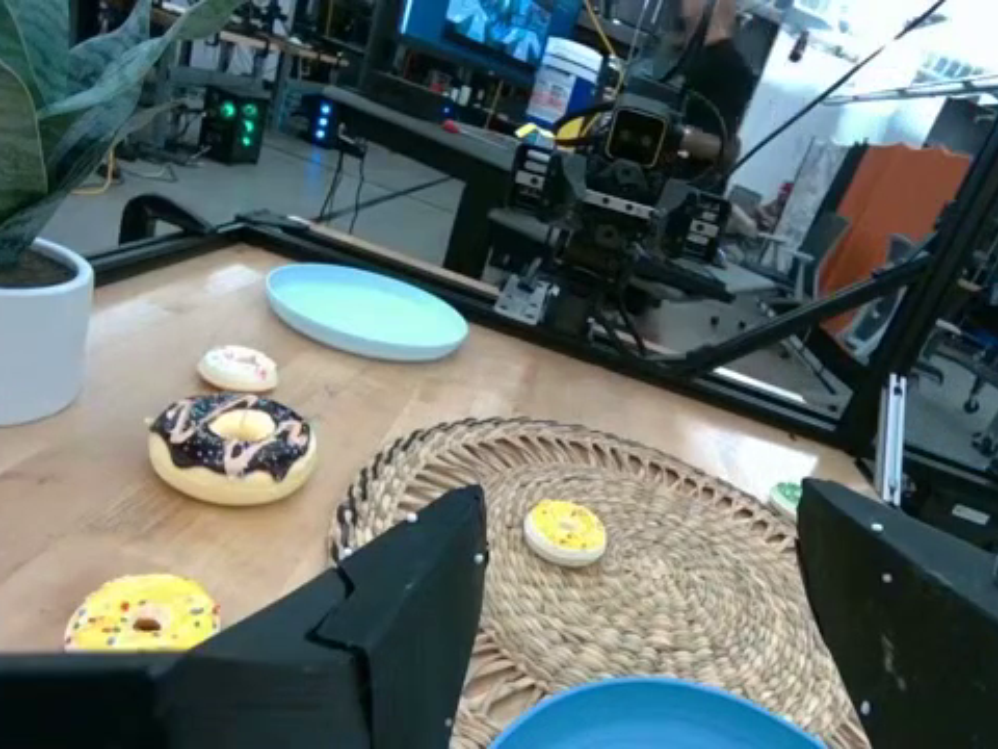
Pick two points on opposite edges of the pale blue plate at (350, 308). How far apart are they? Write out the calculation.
True size ≈ 17.7 cm
Edges: (266, 289), (464, 338)
Apparent size = √((464 - 266)² + (338 - 289)²) = 204 px
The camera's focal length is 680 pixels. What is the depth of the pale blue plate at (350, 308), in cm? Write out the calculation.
Distance from the camera = focal length × true size / apparent size = 680 × 17.7 / 204 = 59.0 cm
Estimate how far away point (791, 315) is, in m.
0.75
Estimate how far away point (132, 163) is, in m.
3.33
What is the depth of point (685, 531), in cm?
47.5
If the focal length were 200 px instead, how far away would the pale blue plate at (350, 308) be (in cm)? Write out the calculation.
Distance from the camera = focal length × true size / apparent size = 200 × 17.7 / 204 = 17.4 cm
